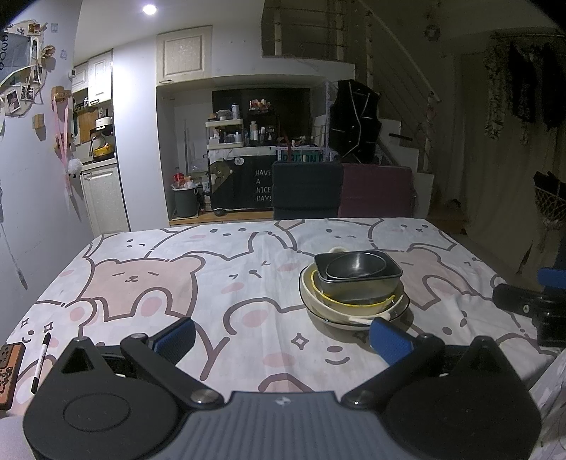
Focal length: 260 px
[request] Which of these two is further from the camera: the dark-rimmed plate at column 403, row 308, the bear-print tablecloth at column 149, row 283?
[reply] The bear-print tablecloth.
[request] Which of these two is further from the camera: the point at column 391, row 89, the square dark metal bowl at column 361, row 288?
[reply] The point at column 391, row 89.
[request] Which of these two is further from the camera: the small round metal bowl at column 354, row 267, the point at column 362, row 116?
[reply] The point at column 362, row 116.
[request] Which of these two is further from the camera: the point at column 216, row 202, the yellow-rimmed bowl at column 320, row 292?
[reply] The point at column 216, row 202.
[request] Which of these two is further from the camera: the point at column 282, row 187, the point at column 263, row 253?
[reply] The point at column 282, row 187.
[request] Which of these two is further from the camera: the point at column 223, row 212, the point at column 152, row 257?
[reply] The point at column 223, row 212.
